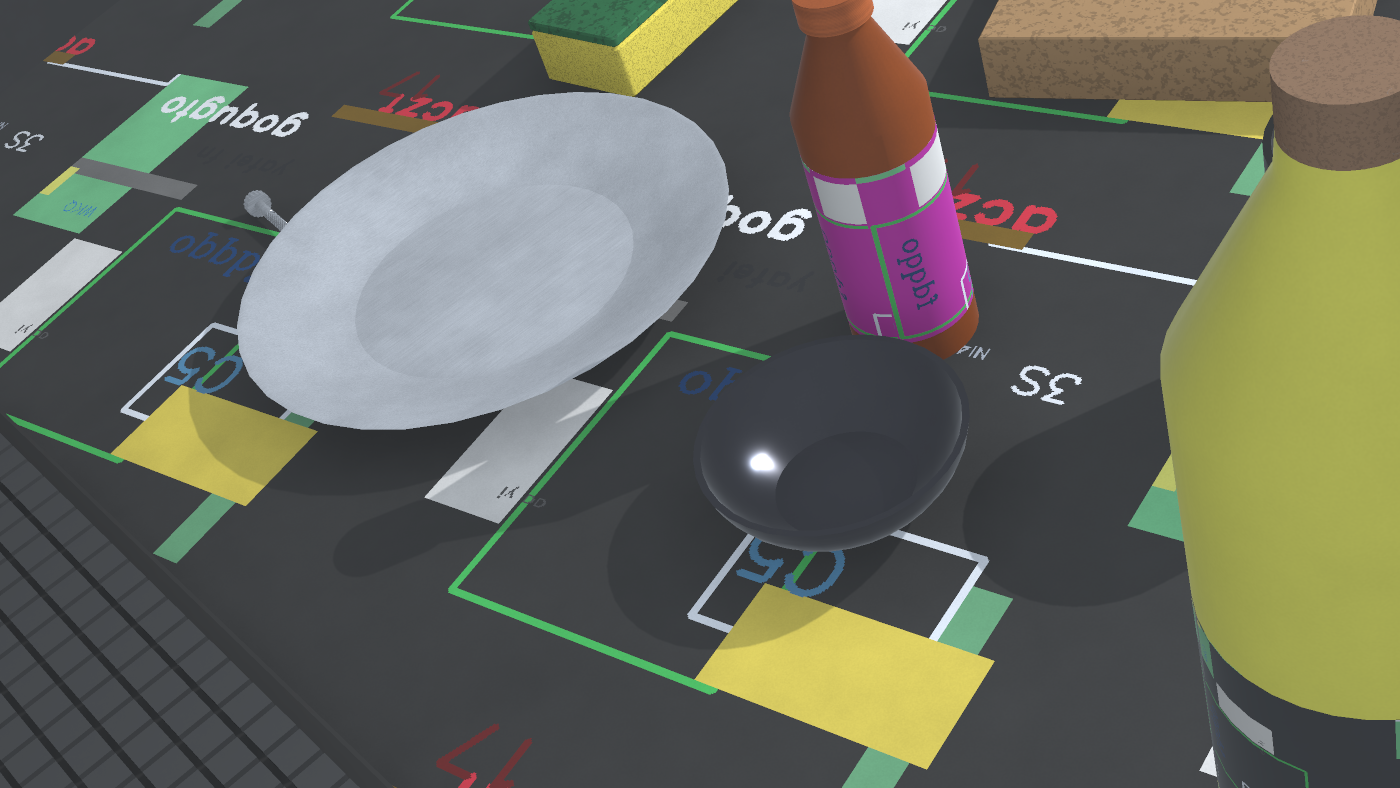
**Does the plate at x=482, y=260 sit beyond the 160 centimetres mark from the camera?**
no

**Does point x=59, y=196 sit beyond the 80 centimetres mark from the camera?**
yes

**Does point x=1134, y=146 sit beyond the 50 centimetres mark from the camera?**
yes

**Does the bowl at x=833, y=442 sit beyond the 100 centimetres mark from the camera?**
no

**Does the bottle at x=879, y=181 sit beyond the 200 centimetres mark from the camera?**
no

**Does the bolt at x=262, y=208 sit beyond the 150 centimetres mark from the camera?**
no

**Give me the depth of point x=166, y=7. Roughly is fine.**
126 centimetres

